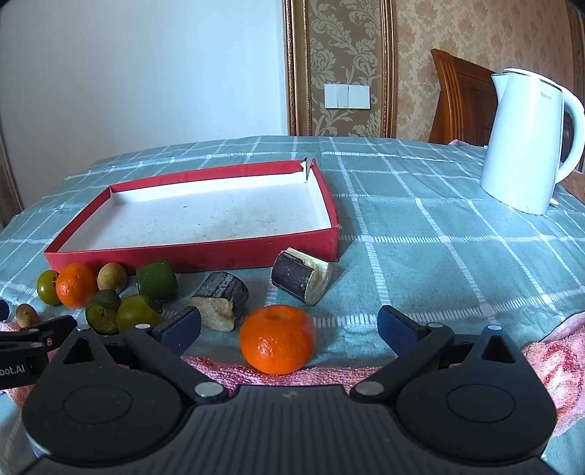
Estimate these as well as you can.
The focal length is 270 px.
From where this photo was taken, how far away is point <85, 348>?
0.068 m
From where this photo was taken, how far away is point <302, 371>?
0.145 m
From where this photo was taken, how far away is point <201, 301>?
0.166 m
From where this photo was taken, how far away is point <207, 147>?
0.625 m
